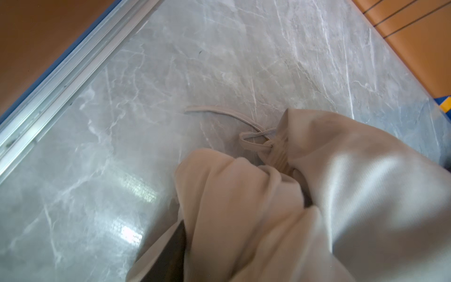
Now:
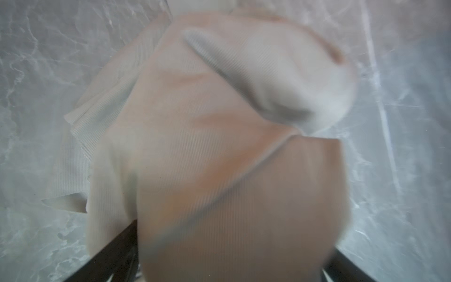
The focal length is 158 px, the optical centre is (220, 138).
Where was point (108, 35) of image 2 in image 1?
[186, 92]
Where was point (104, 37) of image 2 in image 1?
[183, 93]
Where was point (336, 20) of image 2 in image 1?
[332, 98]
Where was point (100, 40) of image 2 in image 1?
[180, 95]
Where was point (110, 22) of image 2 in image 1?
[188, 84]
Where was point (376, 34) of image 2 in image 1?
[357, 110]
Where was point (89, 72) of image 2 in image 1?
[169, 116]
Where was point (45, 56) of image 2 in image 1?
[141, 101]
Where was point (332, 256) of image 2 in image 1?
on the gripper
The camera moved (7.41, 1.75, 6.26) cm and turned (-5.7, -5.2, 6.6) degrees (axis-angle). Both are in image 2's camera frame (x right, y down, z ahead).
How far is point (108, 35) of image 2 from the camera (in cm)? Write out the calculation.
Same point in image 1: (186, 92)
Lens distortion: small, but non-square pixels can throw off triangulation
Depth ≈ 15.5 cm
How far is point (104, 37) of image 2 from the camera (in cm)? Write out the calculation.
Same point in image 1: (183, 93)
Lens distortion: small, but non-square pixels can throw off triangulation
Depth ≈ 15.5 cm
